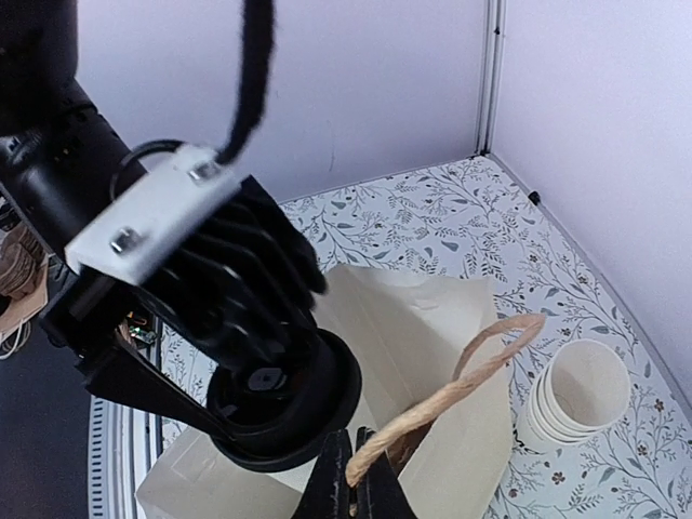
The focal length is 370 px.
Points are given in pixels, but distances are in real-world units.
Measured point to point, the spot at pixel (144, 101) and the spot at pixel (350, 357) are 0.614 m apart.
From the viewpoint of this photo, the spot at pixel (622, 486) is 0.304 m away.
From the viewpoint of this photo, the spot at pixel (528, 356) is 0.449 m away.
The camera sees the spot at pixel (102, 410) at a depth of 0.446 m.
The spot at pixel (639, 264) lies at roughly 0.441 m from the camera.
